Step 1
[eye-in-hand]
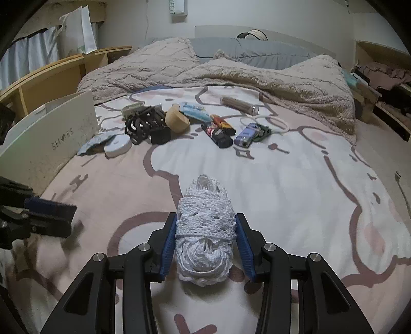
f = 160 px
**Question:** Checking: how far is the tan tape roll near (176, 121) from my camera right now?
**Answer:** Looks like 24.6 centimetres.

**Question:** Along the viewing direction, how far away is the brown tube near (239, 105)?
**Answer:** It's roughly 34.6 centimetres from the lens.

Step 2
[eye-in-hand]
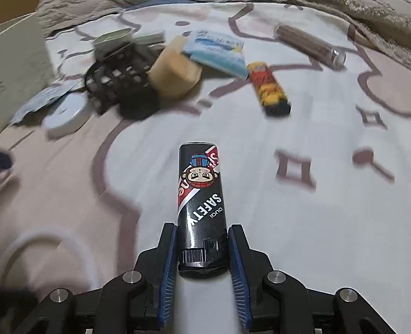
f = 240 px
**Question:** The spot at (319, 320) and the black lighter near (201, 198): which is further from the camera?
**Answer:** The farther one is the black lighter near (201, 198).

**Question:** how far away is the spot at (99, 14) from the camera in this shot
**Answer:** It's roughly 46.7 centimetres from the lens.

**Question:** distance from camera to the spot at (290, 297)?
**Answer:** That's 6.6 centimetres.

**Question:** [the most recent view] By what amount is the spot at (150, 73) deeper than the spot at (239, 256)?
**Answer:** It's 10.2 centimetres deeper.

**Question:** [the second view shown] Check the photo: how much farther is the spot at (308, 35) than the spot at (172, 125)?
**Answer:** Roughly 6.6 centimetres farther from the camera.

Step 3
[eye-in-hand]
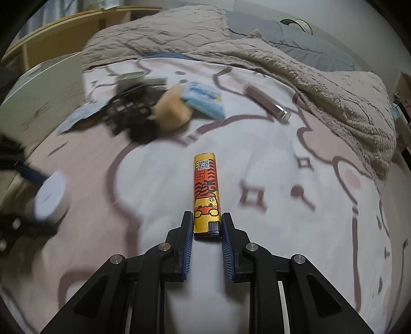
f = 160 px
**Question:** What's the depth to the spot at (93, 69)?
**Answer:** Maybe 33.2 centimetres.

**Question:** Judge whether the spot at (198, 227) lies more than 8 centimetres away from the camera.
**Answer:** Yes.

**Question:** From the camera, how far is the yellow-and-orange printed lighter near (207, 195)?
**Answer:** Its depth is about 12.3 centimetres.

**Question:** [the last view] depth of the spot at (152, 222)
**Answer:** Roughly 11.1 centimetres.

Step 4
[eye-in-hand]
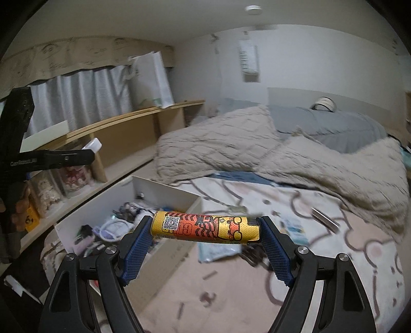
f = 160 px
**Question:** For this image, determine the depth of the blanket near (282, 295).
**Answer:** Its depth is about 21.2 centimetres.

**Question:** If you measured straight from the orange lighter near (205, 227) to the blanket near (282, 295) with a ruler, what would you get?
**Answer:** Estimated: 26.2 centimetres.

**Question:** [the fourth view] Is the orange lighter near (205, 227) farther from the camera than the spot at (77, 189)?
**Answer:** No.

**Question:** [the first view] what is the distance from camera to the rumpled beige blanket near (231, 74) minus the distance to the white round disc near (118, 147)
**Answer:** Around 19.3 centimetres, I think.

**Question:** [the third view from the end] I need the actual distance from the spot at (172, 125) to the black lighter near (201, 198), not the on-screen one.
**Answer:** Close to 7.5 centimetres.

